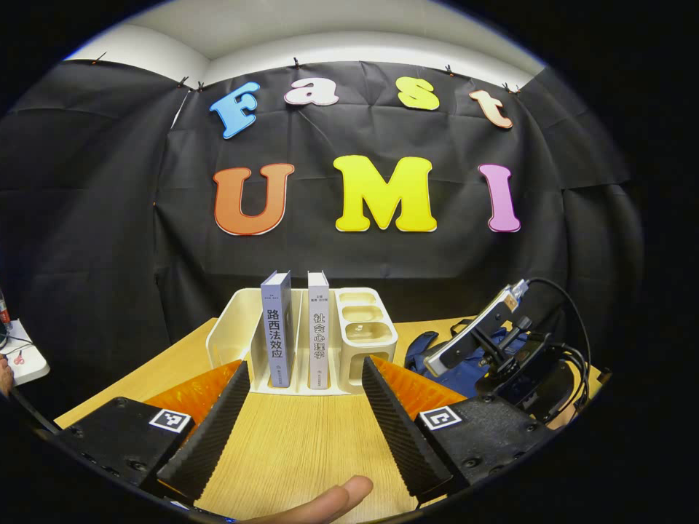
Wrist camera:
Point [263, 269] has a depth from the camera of 76 centimetres.
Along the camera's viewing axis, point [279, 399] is 35 centimetres out.
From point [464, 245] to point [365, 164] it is 48 centimetres.
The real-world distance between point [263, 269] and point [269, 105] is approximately 80 centimetres.
